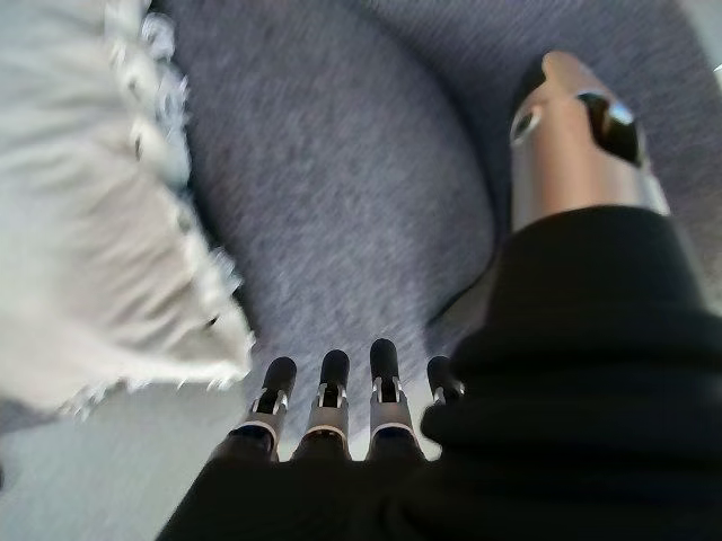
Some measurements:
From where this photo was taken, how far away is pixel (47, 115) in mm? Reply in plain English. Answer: It's 262 mm away.
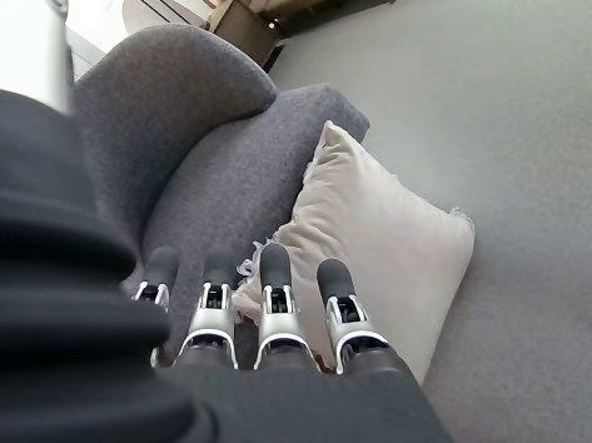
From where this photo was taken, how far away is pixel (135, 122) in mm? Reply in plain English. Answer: It's 1141 mm away.
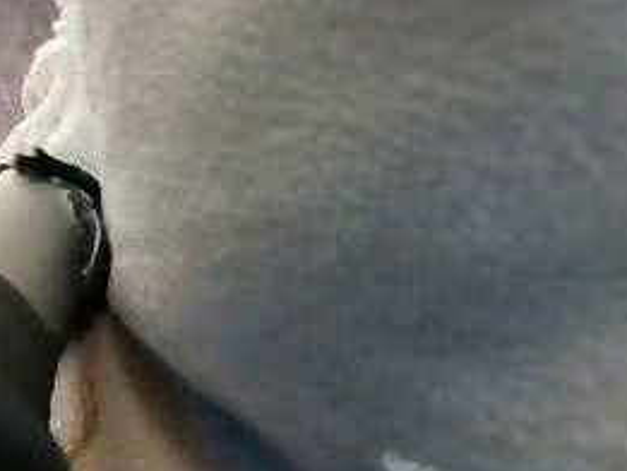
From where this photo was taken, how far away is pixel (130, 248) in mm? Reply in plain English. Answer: It's 92 mm away.
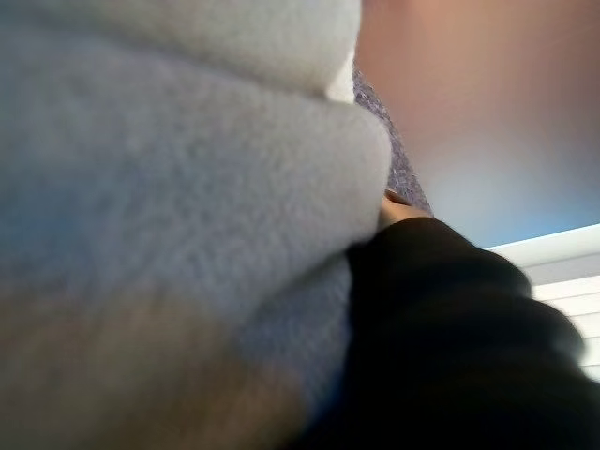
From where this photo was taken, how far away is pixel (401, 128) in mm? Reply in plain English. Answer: It's 658 mm away.
